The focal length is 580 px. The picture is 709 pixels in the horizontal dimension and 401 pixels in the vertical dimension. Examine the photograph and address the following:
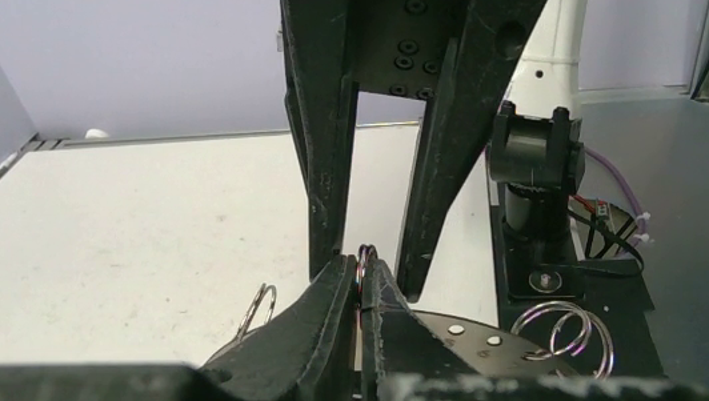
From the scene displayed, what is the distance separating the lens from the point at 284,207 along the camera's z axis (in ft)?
2.340

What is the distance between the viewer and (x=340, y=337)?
0.101 m

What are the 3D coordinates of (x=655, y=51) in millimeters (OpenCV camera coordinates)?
(409, -203, 762)

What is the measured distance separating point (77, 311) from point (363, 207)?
331 millimetres

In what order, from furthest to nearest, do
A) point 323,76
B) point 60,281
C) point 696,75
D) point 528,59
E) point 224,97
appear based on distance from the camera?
point 224,97 > point 696,75 > point 60,281 > point 528,59 > point 323,76

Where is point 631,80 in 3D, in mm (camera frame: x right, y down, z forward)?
(390, -169, 794)

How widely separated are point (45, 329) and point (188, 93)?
0.431 meters

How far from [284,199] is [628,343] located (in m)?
0.421

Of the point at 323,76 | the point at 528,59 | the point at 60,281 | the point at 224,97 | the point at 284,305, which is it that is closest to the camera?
the point at 323,76

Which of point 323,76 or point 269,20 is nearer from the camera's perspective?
point 323,76

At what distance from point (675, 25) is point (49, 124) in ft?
3.204

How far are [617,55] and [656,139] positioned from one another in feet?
0.473

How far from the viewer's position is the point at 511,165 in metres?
0.503

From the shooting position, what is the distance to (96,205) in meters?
0.778

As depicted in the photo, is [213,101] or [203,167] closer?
[203,167]

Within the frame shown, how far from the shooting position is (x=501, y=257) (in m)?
0.568

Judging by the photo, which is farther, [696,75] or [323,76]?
[696,75]

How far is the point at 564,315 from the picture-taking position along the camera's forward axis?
0.508 metres

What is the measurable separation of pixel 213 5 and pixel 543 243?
55.8 cm

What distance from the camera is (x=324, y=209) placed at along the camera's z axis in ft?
0.530

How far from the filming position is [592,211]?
23.96 inches

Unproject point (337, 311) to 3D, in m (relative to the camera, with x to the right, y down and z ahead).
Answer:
(-0.003, 0.020, 0.106)

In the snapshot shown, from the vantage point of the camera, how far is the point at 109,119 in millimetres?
965
